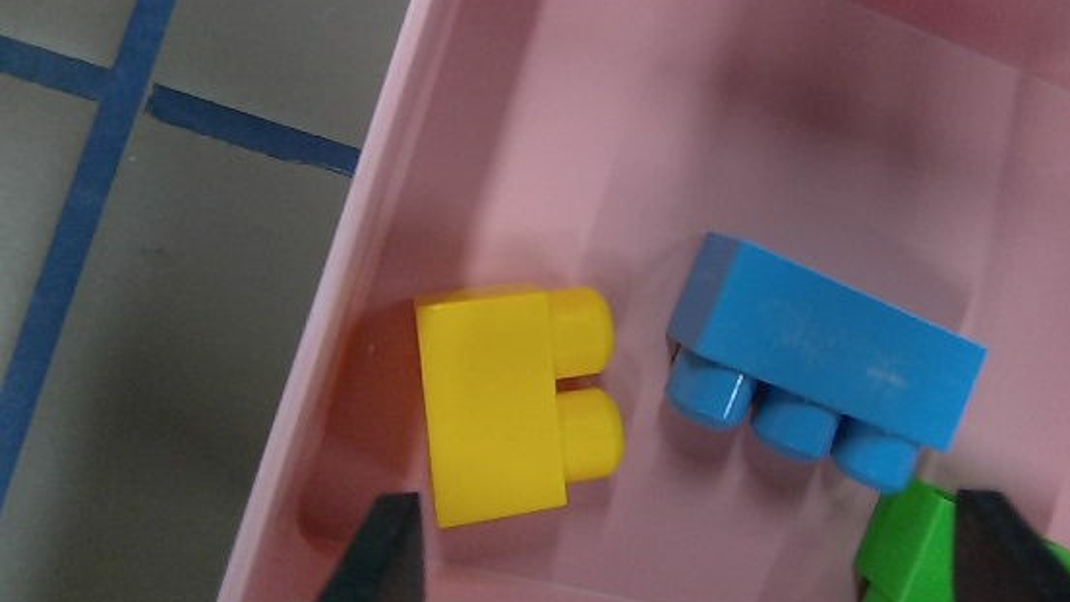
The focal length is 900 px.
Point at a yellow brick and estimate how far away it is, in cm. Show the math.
Location: (500, 413)
Endpoints: (510, 289), (533, 512)
Span in the image = sqrt((533 - 510)**2 + (512 - 289)**2) = 224 px
Physical span ~ 6.5 cm
Depth = focal length * physical span / span in the image = 900 * 6.5 / 224 = 26.1 cm
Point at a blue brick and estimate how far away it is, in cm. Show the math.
Location: (832, 362)
Endpoints: (675, 311), (956, 430)
Span in the image = sqrt((956 - 675)**2 + (430 - 311)**2) = 305 px
Physical span ~ 10.0 cm
Depth = focal length * physical span / span in the image = 900 * 10.0 / 305 = 29.5 cm
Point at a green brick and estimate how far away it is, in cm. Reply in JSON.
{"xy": [929, 556], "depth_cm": 29.3}
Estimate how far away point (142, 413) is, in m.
0.264
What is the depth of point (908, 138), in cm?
32.9
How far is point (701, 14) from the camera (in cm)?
30.8
